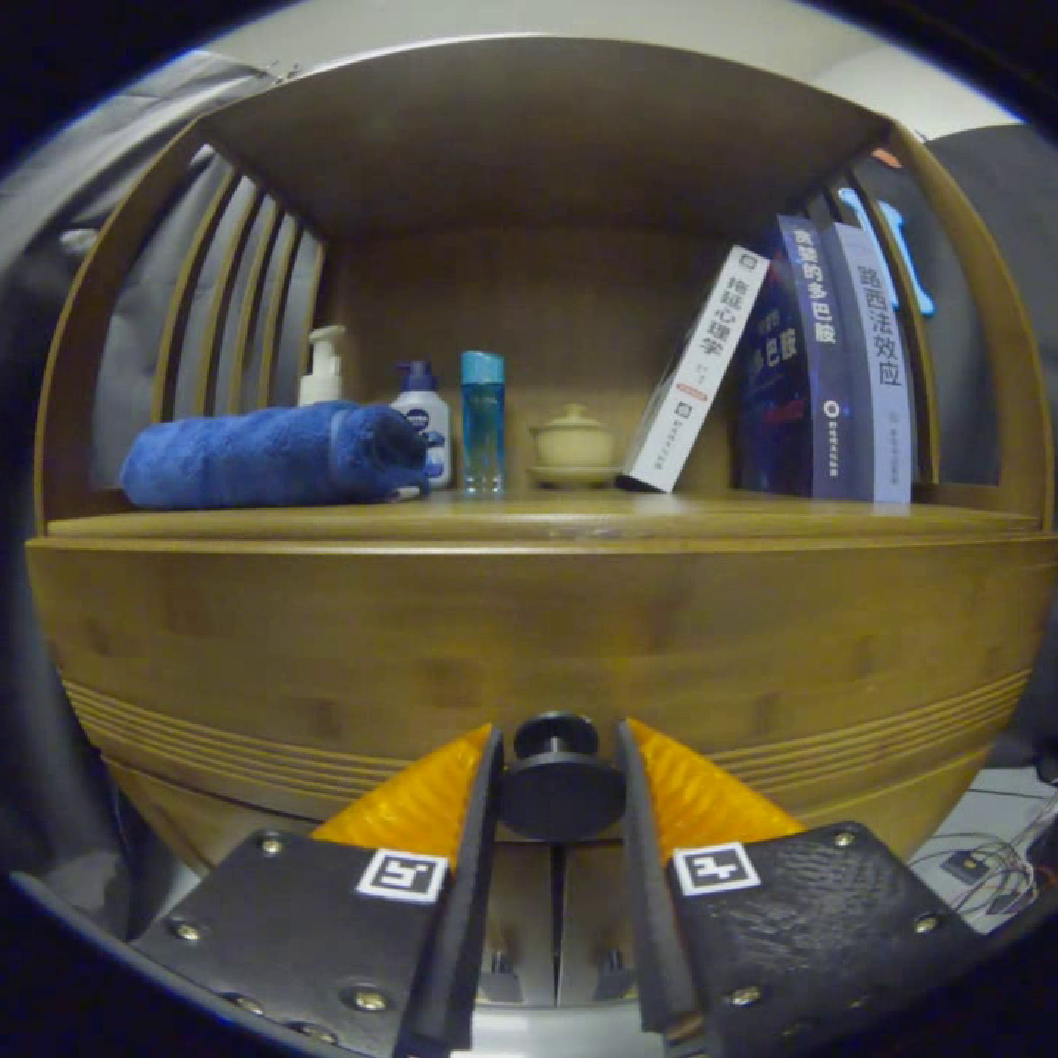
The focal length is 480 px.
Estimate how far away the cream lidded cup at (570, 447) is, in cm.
41.0
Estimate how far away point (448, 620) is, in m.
0.14
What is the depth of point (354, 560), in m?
0.13
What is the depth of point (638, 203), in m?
0.39
